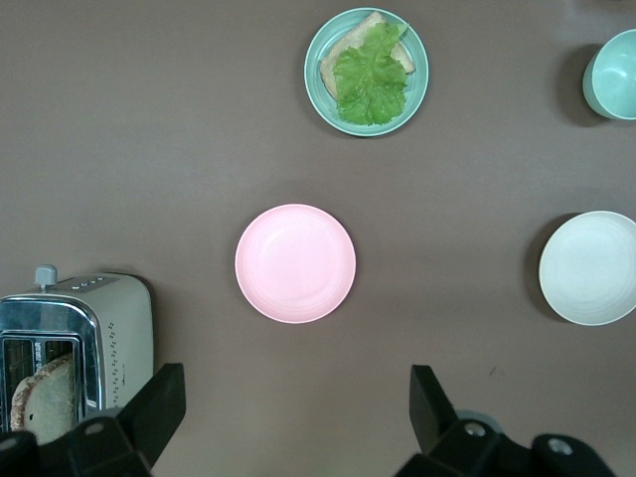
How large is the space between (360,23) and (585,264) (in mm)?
553

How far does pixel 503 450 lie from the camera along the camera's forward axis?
102 millimetres

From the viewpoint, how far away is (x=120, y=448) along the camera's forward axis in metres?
0.10

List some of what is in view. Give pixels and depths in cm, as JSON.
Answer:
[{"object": "pink plate", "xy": [295, 264], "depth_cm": 66.0}, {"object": "beige plate", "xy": [588, 267], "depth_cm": 65.8}]

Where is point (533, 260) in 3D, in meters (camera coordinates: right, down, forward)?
(0.372, 0.032, 0.671)

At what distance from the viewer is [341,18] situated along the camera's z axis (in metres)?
0.61

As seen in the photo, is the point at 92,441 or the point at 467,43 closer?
the point at 92,441

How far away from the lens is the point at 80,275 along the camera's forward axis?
2.155 feet

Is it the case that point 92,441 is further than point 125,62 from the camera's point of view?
No

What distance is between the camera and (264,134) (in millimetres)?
641

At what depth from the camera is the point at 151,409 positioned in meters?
0.12

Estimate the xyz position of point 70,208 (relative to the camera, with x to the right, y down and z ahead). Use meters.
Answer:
(-0.424, -0.058, 0.645)

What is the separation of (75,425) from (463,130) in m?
0.73

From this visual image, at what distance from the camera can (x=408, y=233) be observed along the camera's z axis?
662 mm

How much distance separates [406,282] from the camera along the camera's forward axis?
0.67 meters

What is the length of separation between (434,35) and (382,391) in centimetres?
61.6

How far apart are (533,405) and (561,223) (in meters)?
0.34

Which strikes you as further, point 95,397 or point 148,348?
point 148,348
